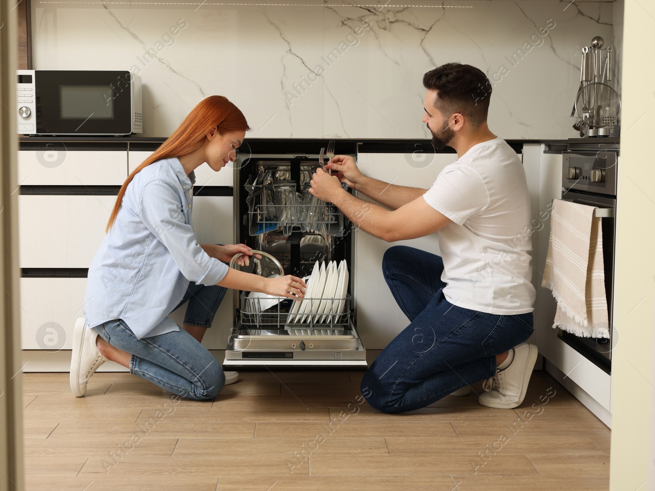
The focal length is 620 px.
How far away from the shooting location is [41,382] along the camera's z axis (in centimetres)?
234

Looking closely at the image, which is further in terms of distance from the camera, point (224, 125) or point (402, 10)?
point (402, 10)

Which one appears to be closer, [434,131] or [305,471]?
[305,471]

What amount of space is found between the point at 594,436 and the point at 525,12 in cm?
181

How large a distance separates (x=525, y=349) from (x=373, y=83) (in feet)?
4.33

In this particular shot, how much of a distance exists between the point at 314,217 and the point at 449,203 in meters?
0.60

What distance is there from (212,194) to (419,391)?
105 centimetres

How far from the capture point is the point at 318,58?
2707 millimetres

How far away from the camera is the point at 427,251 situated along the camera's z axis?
2447 mm

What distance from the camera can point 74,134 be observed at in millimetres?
2416

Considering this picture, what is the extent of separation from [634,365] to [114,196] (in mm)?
1889

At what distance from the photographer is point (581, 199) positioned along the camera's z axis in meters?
2.09

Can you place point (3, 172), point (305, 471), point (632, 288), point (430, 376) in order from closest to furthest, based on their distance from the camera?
1. point (3, 172)
2. point (632, 288)
3. point (305, 471)
4. point (430, 376)

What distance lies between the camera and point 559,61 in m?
2.72

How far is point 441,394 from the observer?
205 centimetres

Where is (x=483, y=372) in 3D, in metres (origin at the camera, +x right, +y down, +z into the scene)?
(0.52, 0.43, 2.08)

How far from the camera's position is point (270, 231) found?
240 centimetres

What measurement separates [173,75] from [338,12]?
2.54ft

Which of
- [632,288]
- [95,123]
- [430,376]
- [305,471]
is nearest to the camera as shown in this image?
[632,288]

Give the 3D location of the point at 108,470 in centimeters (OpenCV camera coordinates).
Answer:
(-58, 60, 164)

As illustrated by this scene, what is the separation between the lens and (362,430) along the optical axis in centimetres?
191

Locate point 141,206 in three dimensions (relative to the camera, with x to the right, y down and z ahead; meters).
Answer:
(-0.60, -0.13, 1.99)
